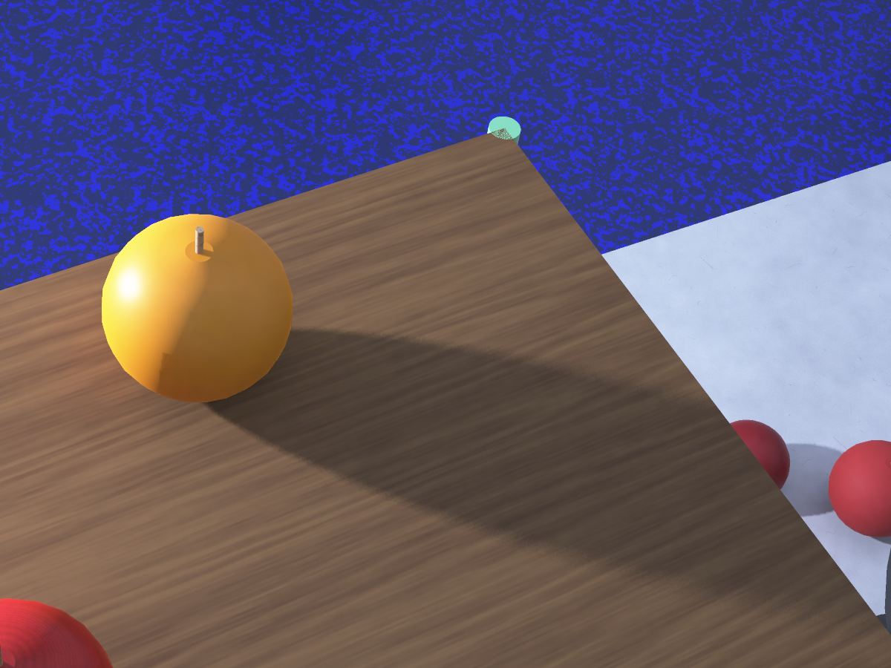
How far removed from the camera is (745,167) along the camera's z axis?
2.678m

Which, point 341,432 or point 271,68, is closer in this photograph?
point 341,432

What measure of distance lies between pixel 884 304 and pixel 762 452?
0.229 meters

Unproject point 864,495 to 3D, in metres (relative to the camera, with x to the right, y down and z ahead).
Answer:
(0.272, 0.105, 1.154)

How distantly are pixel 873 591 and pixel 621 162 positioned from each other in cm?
154.4

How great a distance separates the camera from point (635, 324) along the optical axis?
62.5 cm

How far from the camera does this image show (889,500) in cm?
115.1

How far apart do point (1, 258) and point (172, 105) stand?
1.229ft

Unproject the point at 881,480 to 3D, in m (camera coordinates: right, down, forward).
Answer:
(0.283, 0.095, 1.152)

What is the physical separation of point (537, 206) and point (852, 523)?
1.940ft

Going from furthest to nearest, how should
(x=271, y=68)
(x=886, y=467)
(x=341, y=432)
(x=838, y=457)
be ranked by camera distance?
(x=271, y=68) → (x=838, y=457) → (x=886, y=467) → (x=341, y=432)

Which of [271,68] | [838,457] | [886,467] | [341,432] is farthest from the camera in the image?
[271,68]

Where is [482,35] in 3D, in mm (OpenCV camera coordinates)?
(59, -469, 2788)

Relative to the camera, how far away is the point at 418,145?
8.598ft

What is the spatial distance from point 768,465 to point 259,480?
25.63 inches

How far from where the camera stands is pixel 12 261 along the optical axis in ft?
7.848

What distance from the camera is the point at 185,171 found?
8.306 feet

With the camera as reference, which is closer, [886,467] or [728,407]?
[886,467]

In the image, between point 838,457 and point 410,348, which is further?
point 838,457

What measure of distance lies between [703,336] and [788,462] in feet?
0.479

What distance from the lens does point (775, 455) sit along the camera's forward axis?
116.0cm

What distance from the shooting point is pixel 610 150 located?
8.744 ft

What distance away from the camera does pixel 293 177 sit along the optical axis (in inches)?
100.41
